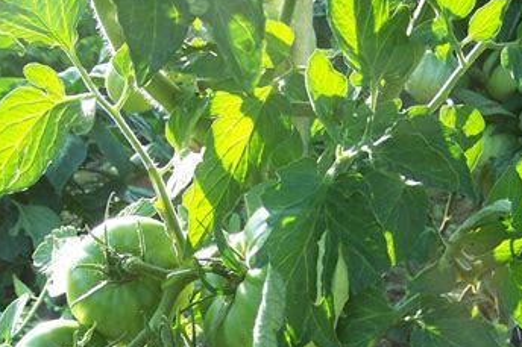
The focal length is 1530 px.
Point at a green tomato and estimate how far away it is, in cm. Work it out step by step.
Pixel: (123, 287)
Endpoints: (97, 331), (143, 217)
Size in pixels = √((143 - 97)² + (331 - 217)²) = 123 px
True size ≈ 7.8 cm
Distance = focal length · true size / size in pixels = 1530 · 7.8 / 123 = 97.0 cm
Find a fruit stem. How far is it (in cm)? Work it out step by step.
Pixel: (143, 158)
Endpoints: (72, 52), (184, 253)
Size in pixels = √((184 - 72)² + (253 - 52)²) = 230 px
True size ≈ 14.8 cm
Distance = focal length · true size / size in pixels = 1530 · 14.8 / 230 = 98.5 cm
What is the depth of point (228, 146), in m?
0.958
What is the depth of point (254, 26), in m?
0.735
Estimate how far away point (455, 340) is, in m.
0.971
